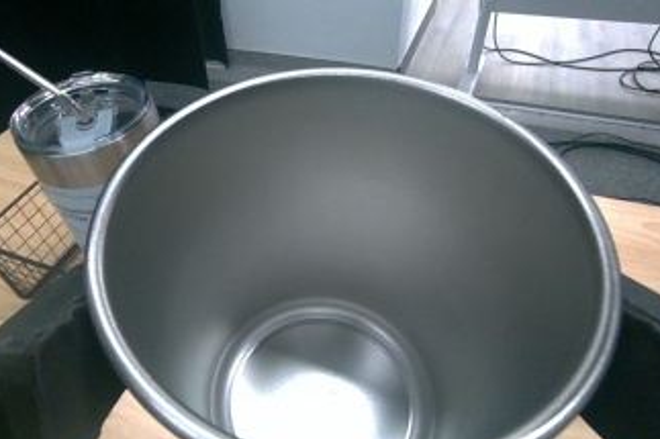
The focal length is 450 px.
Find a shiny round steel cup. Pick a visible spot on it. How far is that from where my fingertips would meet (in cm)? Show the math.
Where the fingertips would meet: pixel (330, 270), depth ≈ 11.2 cm
Shiny round steel cup: pixel (352, 262), depth ≈ 12.0 cm
Ahead = object depth - fingertip depth = 12.0 - 11.2 = 0.8 cm
Right of the fingertips ≈ 0.6 cm
Down from the fingertips ≈ -0.2 cm
Straight-line distance = sqrt(ahead^2 + right^2 + down^2) = sqrt(0.8^2 + 0.6^2 + (-0.2)^2) = 1.0 cm
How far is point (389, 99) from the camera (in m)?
0.094
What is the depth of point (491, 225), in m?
0.092
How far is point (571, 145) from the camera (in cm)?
147.8
